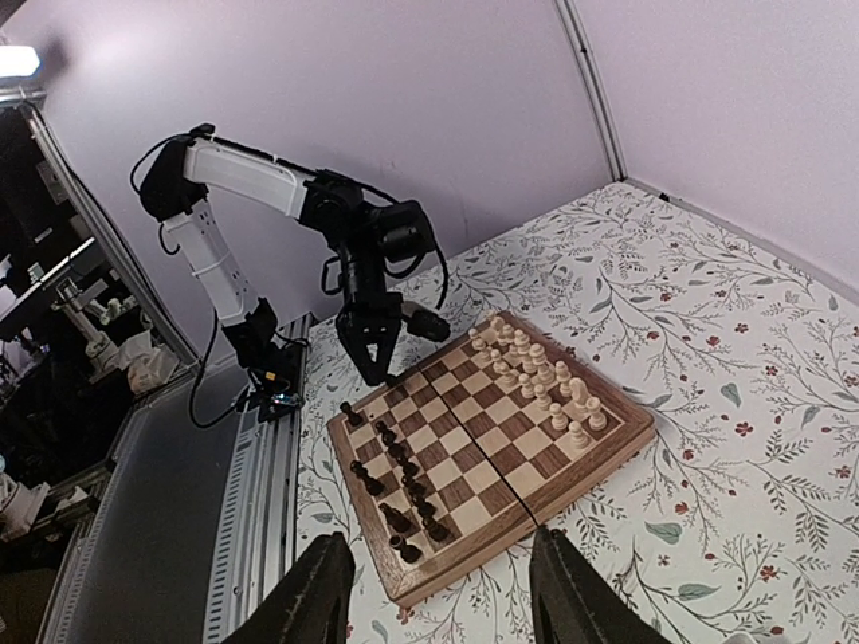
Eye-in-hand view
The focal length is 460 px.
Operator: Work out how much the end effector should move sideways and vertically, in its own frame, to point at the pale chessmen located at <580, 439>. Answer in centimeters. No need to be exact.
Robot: 13 centimeters to the right, then 18 centimeters down
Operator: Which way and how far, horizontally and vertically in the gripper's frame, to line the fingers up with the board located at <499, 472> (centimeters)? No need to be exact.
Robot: 6 centimeters to the right, then 22 centimeters down
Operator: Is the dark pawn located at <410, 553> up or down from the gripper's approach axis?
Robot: down
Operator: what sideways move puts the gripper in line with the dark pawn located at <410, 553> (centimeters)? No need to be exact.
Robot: 2 centimeters to the left
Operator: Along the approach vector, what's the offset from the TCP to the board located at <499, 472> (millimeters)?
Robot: 248 millimeters
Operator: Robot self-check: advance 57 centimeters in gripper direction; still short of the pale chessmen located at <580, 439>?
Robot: nope
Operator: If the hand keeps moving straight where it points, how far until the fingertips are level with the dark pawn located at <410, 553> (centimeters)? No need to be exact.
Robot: 18 centimeters
